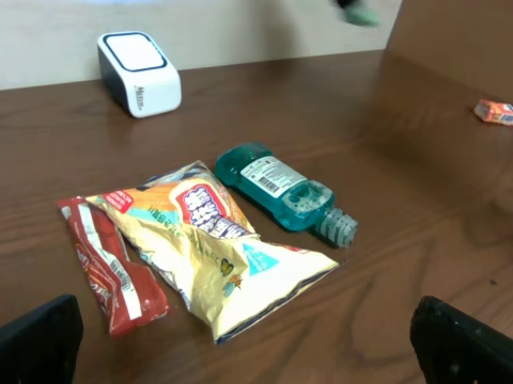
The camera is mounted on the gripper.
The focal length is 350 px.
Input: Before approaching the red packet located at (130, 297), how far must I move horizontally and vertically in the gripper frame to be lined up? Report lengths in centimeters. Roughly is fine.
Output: left: 8, down: 11
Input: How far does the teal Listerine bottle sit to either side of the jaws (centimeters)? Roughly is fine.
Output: right: 5
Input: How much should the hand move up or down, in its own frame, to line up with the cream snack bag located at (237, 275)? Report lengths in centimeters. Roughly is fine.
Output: down: 9
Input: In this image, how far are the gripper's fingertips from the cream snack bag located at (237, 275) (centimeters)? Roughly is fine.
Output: 15
